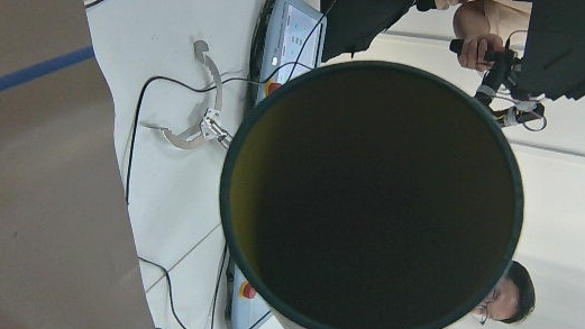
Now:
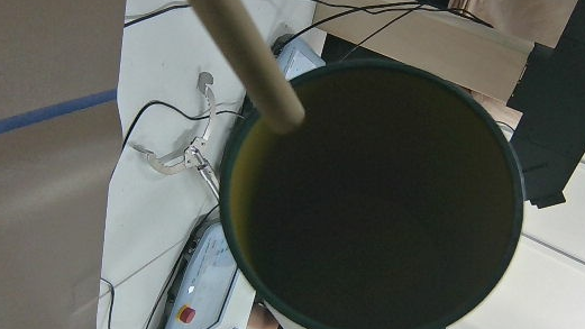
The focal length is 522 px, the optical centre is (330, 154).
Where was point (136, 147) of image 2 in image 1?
[149, 126]
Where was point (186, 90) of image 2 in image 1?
[185, 62]
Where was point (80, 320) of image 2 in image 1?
[127, 290]
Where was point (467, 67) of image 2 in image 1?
out of view
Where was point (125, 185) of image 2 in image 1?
[148, 166]
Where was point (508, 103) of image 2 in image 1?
out of view
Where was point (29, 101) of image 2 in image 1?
[1, 63]
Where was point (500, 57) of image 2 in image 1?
out of view
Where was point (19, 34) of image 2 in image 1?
out of view
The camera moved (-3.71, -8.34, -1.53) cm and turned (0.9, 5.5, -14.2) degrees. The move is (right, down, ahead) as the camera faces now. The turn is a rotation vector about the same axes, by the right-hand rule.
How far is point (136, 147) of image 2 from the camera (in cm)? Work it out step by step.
Same point in image 1: (149, 126)
Lens distortion: small
With the camera's turn undone = (149, 126) rotated by (-0.9, -5.5, 14.2) degrees = (104, 82)
Disparity in y = 82 - 147 = -65 px
Pixels from centre = 82 - 154 = -72 px
Depth = (focal length * move down - pixels from centre * move ahead) / disparity = (522 * (-8.34) - (-72) * (-1.53)) / (-65) = (-4353.48 - 110.16) / (-65) = -4463.64 / (-65) = 68.7 cm
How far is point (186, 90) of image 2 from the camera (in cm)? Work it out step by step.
Same point in image 1: (185, 62)
Lens distortion: small
With the camera's turn undone = (185, 62) rotated by (-0.9, -5.5, 14.2) degrees = (158, 28)
Disparity in y = 28 - 90 = -62 px
Pixels from centre = 28 - 154 = -126 px
Depth = (focal length * move down - pixels from centre * move ahead) / disparity = (522 * (-8.34) - (-126) * (-1.53)) / (-62) = (-4353.48 - 192.78) / (-62) = -4546.26 / (-62) = 73.3 cm
